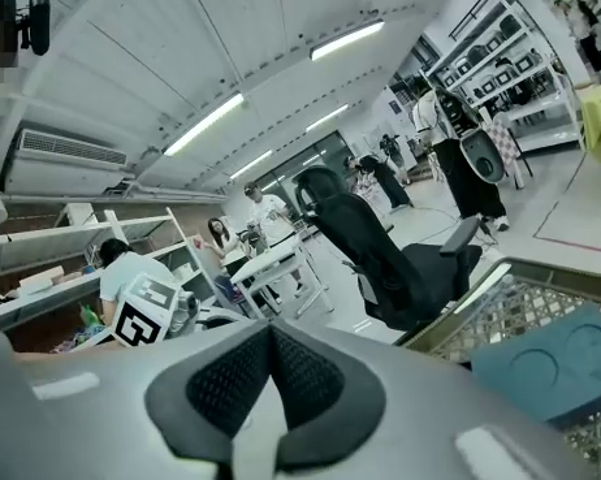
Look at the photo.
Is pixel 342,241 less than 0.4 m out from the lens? No.
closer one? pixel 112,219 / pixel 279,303 Pixel 112,219.
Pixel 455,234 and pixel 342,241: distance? 0.5 m.
